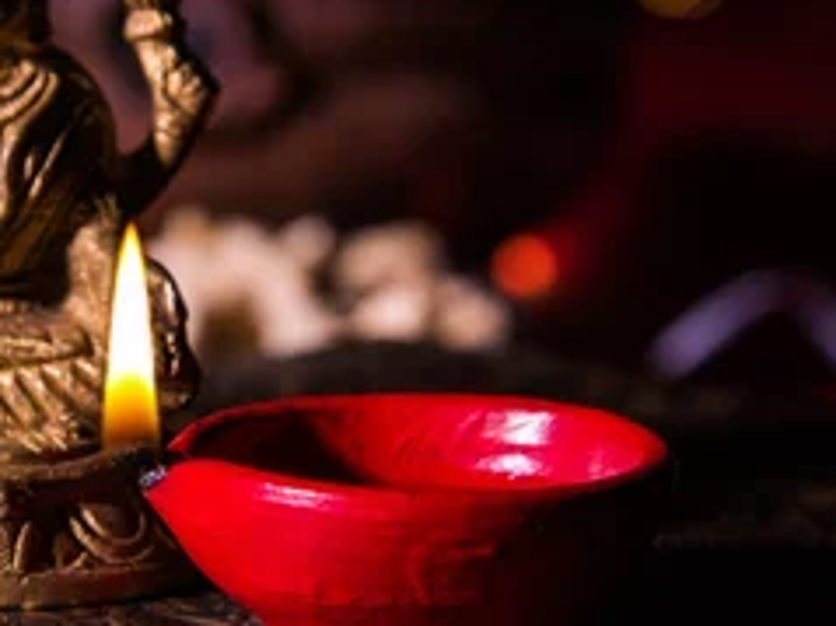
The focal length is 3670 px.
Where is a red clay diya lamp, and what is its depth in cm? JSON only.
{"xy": [400, 515], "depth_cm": 49.0}
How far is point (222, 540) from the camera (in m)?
0.505
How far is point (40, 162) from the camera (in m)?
0.563
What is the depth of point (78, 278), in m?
0.571
